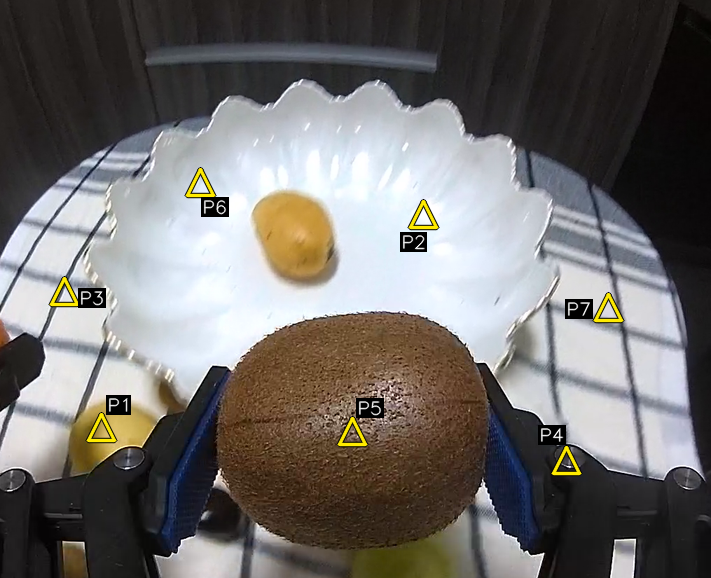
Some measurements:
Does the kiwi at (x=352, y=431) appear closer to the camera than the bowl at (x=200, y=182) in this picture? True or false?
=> True.
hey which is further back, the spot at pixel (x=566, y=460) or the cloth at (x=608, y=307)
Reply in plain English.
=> Ranking the spot at pixel (x=566, y=460) and the cloth at (x=608, y=307) by depth, the farther comes out as the cloth at (x=608, y=307).
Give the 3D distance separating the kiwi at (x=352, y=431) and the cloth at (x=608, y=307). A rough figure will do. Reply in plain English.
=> The distance from the kiwi at (x=352, y=431) to the cloth at (x=608, y=307) is 0.28 m.
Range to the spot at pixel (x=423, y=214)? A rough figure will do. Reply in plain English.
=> In camera coordinates, the spot at pixel (x=423, y=214) has a depth of 0.32 m.
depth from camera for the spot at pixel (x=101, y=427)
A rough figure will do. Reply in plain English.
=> In this image, the depth of the spot at pixel (x=101, y=427) is roughly 0.17 m.
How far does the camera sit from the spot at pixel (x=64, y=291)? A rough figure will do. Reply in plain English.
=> Along the camera's viewing axis, the spot at pixel (x=64, y=291) is 0.28 m out.
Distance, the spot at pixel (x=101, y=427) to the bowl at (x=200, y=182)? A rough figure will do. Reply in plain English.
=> From the spot at pixel (x=101, y=427) to the bowl at (x=200, y=182) it is 0.21 m.
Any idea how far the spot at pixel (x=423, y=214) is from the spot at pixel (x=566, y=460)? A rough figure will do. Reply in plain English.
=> The distance separating the spot at pixel (x=423, y=214) and the spot at pixel (x=566, y=460) is roughly 0.27 m.
